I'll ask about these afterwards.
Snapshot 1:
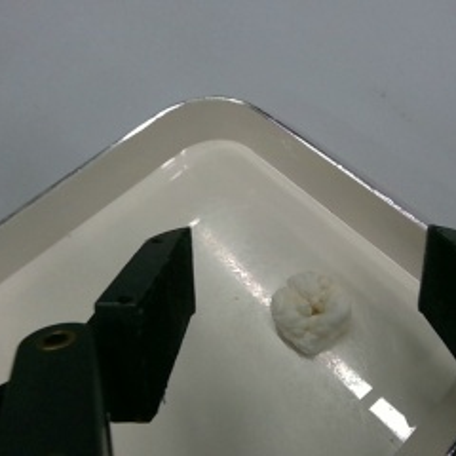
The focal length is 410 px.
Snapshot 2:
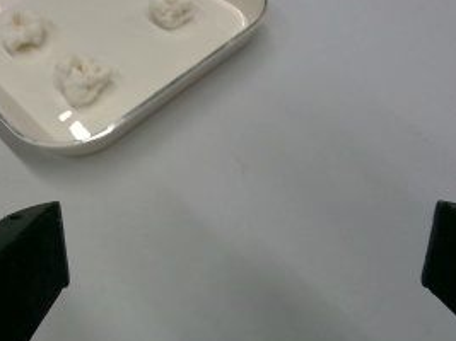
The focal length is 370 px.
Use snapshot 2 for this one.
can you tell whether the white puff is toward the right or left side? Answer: left
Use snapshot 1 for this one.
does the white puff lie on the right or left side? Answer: right
